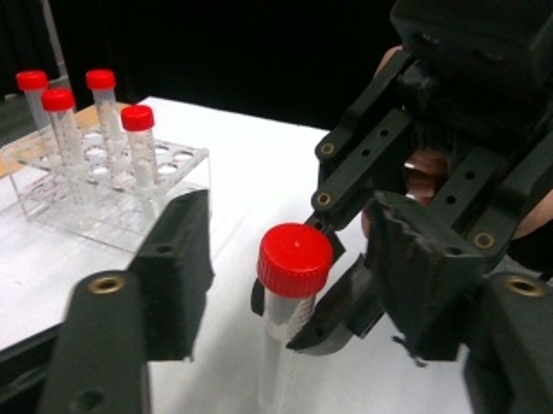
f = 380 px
What's the length of the vector from point (33,38) to point (496,366)? Give it in meters.
Just about 2.670 meters.

does point (33,38) sit further than 0.93 meters away from the lens
yes

From point (491,292), how far is point (489,52)? Give it in meters.
0.078 meters or so.

